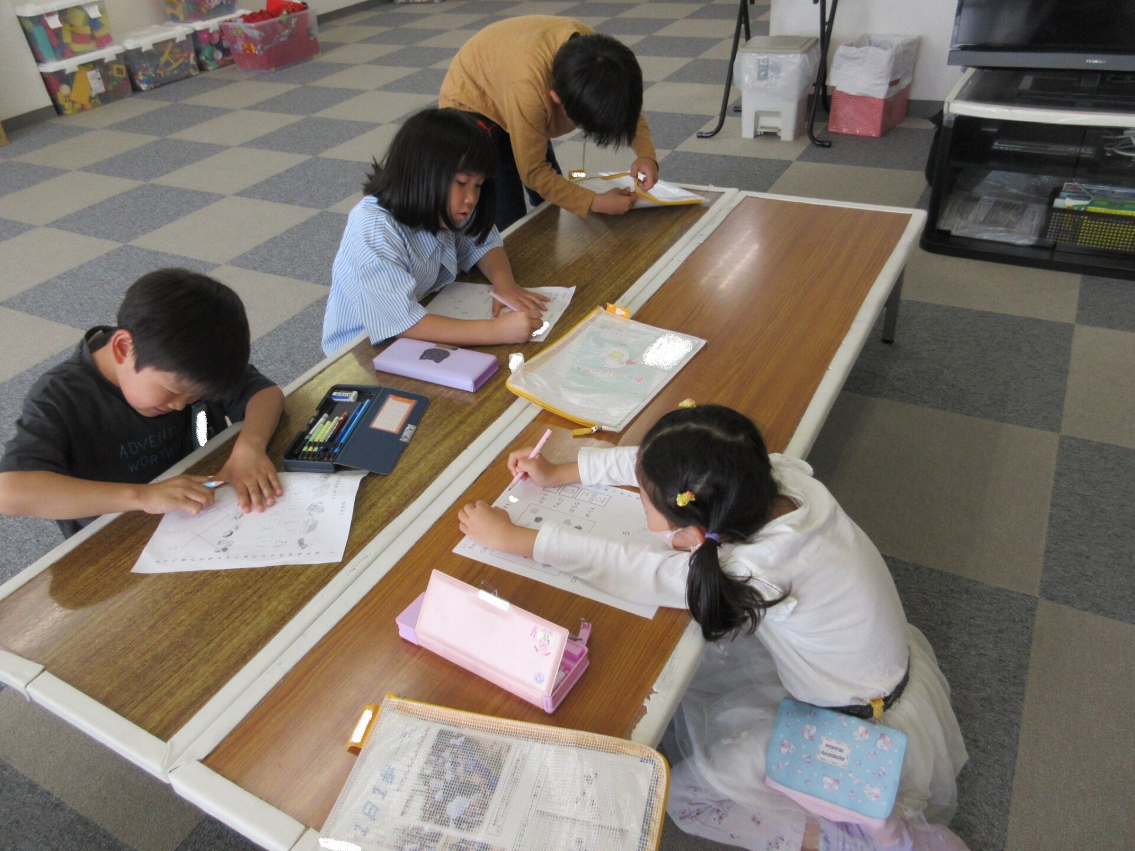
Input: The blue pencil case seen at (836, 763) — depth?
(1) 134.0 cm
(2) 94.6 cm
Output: 1
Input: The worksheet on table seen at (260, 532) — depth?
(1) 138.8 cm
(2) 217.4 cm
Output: 1
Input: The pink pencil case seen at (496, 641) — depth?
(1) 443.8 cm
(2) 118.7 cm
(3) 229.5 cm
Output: 2
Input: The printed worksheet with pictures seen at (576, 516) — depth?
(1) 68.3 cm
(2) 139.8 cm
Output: 2
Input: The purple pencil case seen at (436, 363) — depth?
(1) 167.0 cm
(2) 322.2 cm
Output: 1
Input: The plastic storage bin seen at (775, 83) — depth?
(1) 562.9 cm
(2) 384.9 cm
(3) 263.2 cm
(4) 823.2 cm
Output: 2
